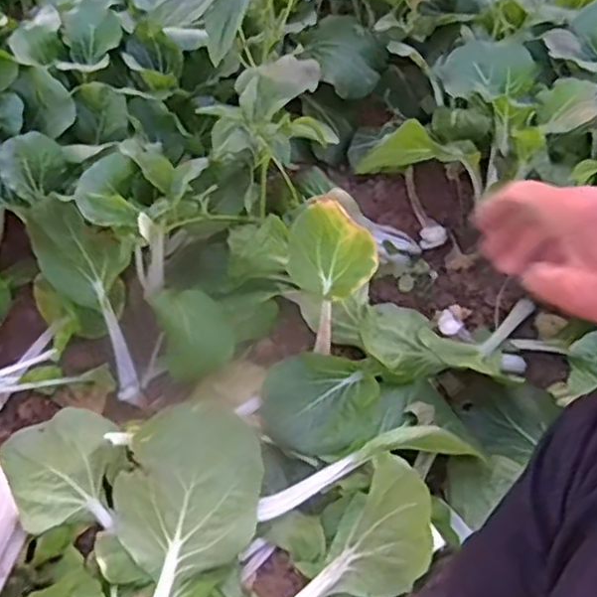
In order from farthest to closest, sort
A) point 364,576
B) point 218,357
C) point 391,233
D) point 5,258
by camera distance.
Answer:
point 391,233 > point 5,258 > point 218,357 > point 364,576

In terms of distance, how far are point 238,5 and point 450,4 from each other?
627 mm

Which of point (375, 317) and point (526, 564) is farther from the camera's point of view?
point (375, 317)

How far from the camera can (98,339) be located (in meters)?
0.799

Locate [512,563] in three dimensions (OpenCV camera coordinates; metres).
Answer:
(0.132, 0.163, 0.446)

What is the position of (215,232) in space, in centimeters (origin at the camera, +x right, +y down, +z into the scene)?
(-9.6, -7.6, 77.8)

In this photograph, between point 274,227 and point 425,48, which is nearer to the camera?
point 274,227

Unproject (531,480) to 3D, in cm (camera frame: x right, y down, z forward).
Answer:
(14.3, 11.0, 43.8)

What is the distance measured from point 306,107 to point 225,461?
0.571 metres

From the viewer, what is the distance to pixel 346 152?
103.2 centimetres

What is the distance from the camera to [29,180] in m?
0.713

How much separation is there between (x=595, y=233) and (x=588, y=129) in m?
0.513

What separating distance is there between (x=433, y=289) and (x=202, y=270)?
12.55 inches

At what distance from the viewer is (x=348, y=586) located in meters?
0.681

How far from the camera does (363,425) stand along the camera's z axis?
73.7 cm

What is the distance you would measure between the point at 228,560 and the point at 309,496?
10.0 centimetres

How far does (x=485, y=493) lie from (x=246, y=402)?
10.73 inches

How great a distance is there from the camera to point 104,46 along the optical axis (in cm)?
82.8

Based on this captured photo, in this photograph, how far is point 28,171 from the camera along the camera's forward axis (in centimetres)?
70.9

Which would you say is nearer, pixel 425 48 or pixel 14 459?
pixel 14 459

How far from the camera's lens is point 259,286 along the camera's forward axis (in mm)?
817

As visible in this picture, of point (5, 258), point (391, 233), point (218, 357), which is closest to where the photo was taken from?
point (218, 357)

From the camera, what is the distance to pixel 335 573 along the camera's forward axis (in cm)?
68.5
